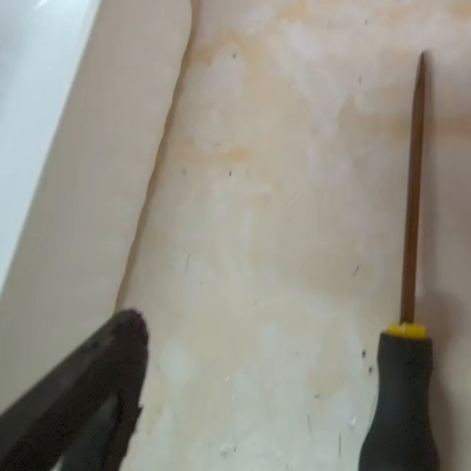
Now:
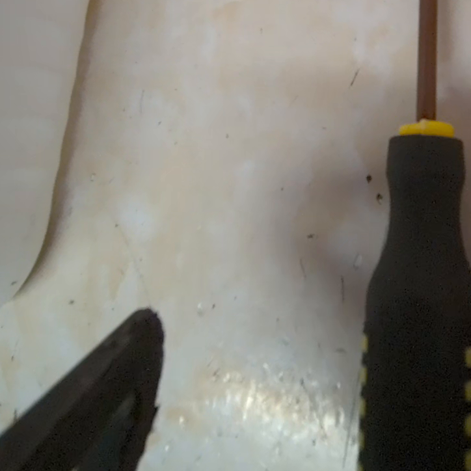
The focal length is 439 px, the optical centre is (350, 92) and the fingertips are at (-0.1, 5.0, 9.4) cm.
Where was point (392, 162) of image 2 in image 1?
[381, 351]
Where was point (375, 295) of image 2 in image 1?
[365, 455]
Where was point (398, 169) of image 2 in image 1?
[386, 363]
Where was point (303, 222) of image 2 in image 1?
[311, 384]
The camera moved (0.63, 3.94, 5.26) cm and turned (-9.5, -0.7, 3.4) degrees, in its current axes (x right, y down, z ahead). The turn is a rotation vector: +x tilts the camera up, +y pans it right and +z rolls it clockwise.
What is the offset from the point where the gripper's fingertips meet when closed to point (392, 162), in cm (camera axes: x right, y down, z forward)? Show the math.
Match in image 1: (381, 351)
Lens distortion: small, but non-square pixels can throw off triangulation
Estimated depth ~ 9.9 cm
Right of the camera = (x - centre x) * depth / focal length = (392 - 350) * 9.9 / 439 = 0.9 cm
Down from the camera = (y - centre y) * depth / focal length = (162 - 92) * 9.9 / 439 = 1.6 cm
Offset = (right, down, depth) - fingertips = (0.9, 1.6, 9.9) - (-0.1, 5.0, 9.4) = (1.0, -3.4, 0.5) cm
Between the fingers? no
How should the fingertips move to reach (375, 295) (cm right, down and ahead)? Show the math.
Match in image 1: (365, 455)
Lens distortion: small, but non-square pixels can throw off triangulation
Estimated depth ~ 8.9 cm
Right of the camera ~ 0.5 cm
Down from the camera ~ 3.9 cm
Offset = (right, down, depth) - fingertips = (0.5, 3.9, 8.9) - (-0.1, 5.0, 9.4) = (0.6, -1.1, -0.5) cm
Between the fingers? maybe
